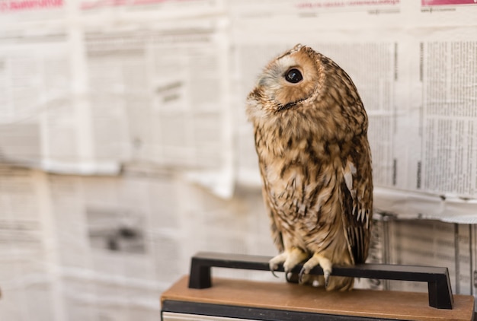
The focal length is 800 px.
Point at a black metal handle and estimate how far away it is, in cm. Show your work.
Position in the image: (358, 270)
Edges: (191, 263), (449, 281)
Apparent size = sqrt((449 - 191)^2 + (281 - 263)^2) = 259 px
Real size ≈ 34.0 cm
Distance = focal length * real size / apparent size = 800 * 34.0 / 259 = 105.0 cm
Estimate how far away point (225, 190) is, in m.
1.401
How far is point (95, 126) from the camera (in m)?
1.498
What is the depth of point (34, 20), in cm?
148.4
